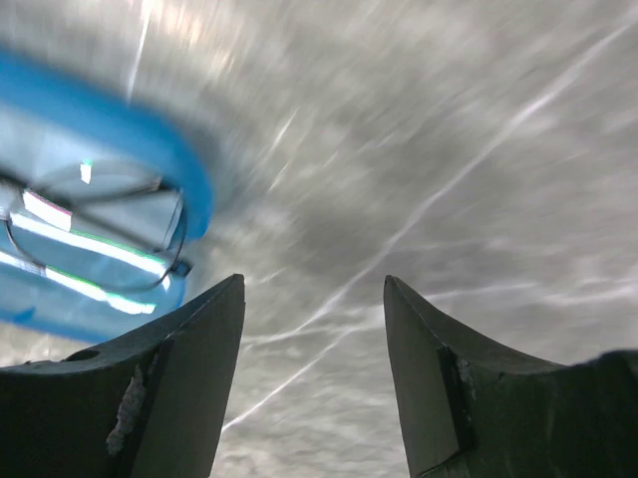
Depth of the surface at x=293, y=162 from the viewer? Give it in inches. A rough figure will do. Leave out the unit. 7
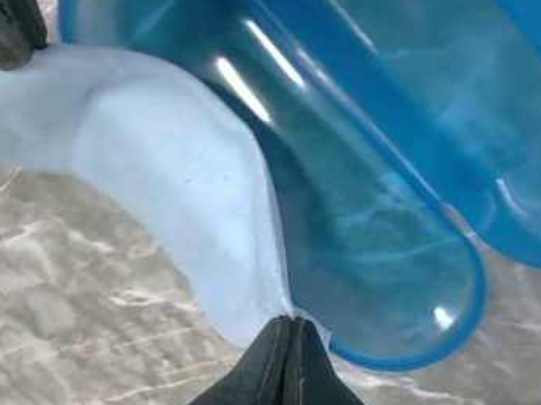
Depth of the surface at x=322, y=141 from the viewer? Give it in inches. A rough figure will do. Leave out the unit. 8
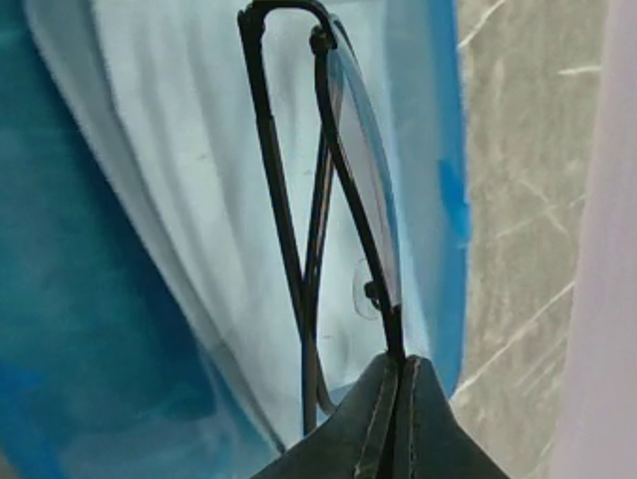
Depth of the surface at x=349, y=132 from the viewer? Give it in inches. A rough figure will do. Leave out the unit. 6
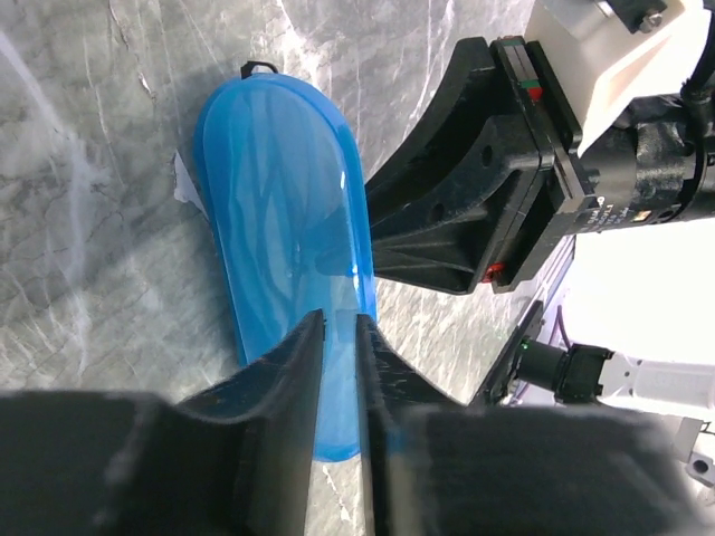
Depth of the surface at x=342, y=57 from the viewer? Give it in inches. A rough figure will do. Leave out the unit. 9
